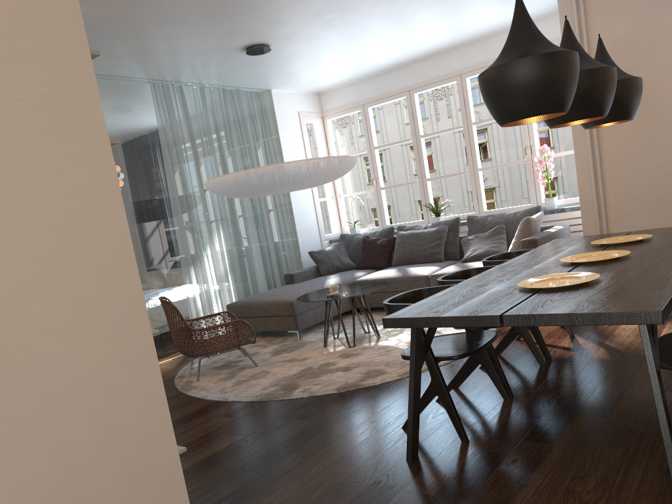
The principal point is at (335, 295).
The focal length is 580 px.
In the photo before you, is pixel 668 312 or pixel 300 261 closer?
pixel 668 312

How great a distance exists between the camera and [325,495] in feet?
8.09

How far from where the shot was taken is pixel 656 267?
2620 millimetres

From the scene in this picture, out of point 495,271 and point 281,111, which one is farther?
point 281,111

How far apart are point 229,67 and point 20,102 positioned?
18.1ft

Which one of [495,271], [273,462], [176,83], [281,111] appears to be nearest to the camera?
[273,462]

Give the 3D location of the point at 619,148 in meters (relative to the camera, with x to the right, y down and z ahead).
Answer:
(2.46, -1.27, 5.03)

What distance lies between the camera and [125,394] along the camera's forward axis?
3.04ft

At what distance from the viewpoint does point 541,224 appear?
559 cm

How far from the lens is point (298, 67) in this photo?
636 centimetres

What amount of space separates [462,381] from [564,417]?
727 millimetres

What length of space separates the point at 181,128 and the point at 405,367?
3.68 meters

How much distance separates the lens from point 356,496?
2.41 meters

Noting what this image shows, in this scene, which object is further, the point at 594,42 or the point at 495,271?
the point at 594,42

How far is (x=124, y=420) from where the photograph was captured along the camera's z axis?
3.03ft

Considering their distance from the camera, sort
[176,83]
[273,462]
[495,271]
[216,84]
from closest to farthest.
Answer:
[273,462] < [495,271] < [176,83] < [216,84]

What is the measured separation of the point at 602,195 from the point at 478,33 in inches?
93.1

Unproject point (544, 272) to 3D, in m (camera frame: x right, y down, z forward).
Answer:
(1.09, -0.12, 3.03)

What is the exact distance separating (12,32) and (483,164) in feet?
210

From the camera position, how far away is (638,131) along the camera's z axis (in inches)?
194

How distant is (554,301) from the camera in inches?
89.8

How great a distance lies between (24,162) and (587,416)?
269 cm

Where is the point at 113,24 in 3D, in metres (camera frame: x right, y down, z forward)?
(-1.64, -1.99, 4.26)
